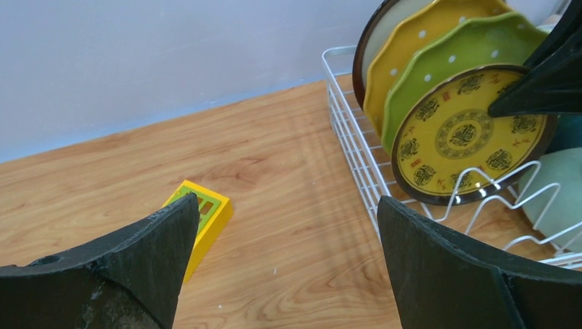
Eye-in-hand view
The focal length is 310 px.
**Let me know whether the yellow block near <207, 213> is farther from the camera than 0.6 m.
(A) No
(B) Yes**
A

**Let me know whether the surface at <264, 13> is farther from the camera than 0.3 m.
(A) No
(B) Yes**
B

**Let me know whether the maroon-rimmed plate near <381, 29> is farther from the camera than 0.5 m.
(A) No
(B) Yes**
A

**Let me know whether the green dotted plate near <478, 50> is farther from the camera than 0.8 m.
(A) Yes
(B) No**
B

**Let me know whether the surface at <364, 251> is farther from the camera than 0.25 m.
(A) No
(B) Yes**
B

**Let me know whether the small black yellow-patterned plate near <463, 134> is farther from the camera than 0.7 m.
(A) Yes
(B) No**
B

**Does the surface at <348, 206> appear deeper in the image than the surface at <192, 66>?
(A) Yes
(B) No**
B

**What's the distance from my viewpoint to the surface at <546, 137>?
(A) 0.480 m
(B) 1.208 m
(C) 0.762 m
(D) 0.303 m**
D

